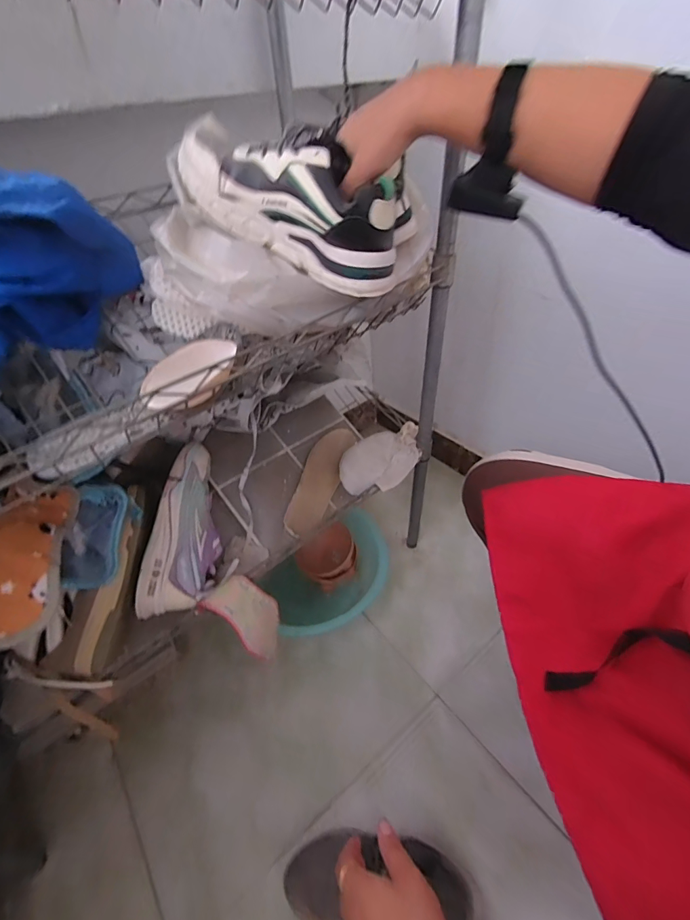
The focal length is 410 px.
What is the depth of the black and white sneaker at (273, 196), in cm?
44.1
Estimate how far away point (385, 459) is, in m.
0.726
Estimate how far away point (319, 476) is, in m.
0.736
